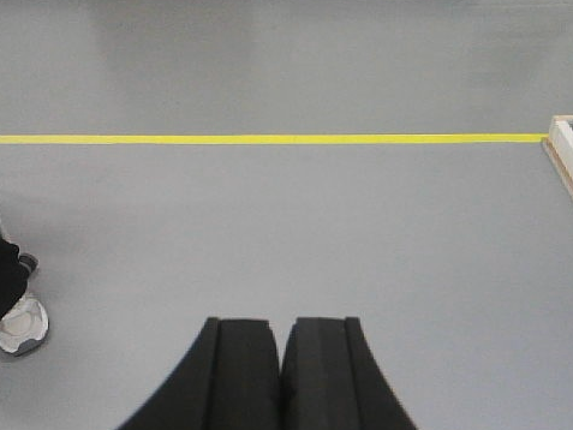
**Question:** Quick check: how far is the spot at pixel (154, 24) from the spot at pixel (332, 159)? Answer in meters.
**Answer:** about 1.496 m

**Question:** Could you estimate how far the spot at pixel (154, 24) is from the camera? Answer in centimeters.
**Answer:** about 283.5 cm

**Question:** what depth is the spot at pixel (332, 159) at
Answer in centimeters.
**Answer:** about 179.3 cm

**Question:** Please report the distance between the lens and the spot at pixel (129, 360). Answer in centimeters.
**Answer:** about 122.2 cm

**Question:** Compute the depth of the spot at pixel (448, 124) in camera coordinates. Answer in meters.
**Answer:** about 1.933 m

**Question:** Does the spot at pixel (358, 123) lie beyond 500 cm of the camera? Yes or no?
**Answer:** no

